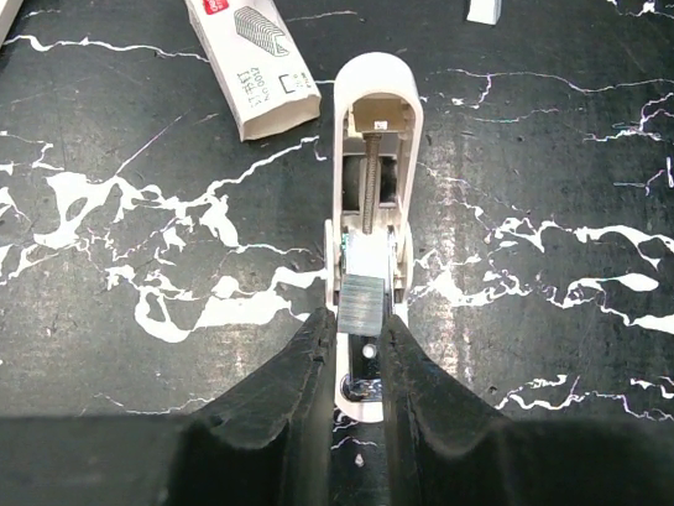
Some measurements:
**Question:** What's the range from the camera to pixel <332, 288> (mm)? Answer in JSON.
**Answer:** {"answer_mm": 168}

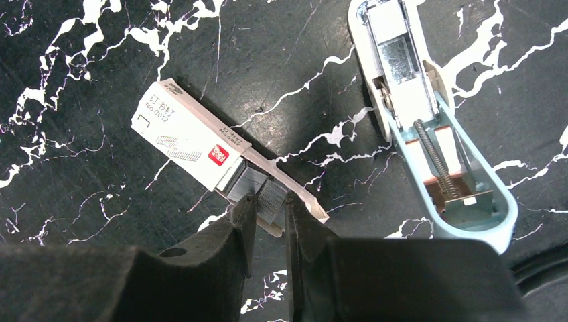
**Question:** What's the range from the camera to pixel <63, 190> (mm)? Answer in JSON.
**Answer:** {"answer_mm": 190}

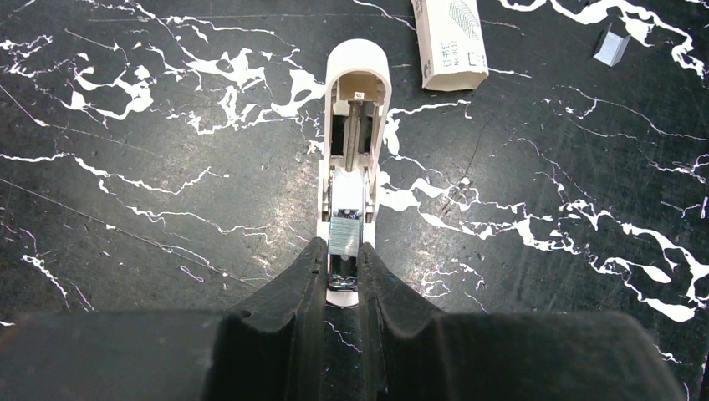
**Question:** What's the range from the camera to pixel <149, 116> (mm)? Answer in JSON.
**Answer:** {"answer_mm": 180}

